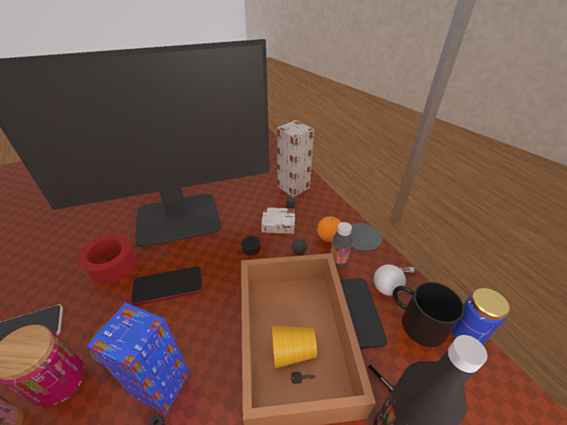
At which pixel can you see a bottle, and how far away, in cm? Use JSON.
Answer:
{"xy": [434, 387], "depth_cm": 35.3}

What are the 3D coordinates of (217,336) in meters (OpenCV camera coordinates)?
(-0.133, 0.248, 0.636)

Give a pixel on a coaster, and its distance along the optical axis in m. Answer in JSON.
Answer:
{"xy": [365, 237], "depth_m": 0.836}

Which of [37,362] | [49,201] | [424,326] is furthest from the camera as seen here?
[49,201]

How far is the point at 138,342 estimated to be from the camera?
1.396ft

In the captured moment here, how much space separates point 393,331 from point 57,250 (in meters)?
0.827

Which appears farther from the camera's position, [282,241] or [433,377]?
[282,241]

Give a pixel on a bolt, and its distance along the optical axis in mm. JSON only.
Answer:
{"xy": [381, 378], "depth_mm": 568}

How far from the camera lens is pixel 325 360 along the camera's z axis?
0.597m

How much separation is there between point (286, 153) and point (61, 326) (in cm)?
65.9

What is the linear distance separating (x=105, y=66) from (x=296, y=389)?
2.271 ft

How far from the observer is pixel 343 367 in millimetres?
588

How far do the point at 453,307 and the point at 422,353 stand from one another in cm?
10.8

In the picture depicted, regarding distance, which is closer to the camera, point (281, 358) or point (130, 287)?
point (281, 358)

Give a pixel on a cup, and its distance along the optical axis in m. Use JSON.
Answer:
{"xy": [293, 345], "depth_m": 0.554}

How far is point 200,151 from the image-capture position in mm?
774

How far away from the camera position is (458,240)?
208.6 cm

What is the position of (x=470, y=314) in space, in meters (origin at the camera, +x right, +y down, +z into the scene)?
(0.340, 0.185, 0.577)

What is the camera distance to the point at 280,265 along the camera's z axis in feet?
2.261

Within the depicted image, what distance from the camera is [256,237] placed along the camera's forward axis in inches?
31.84

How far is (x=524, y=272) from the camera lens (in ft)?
6.214
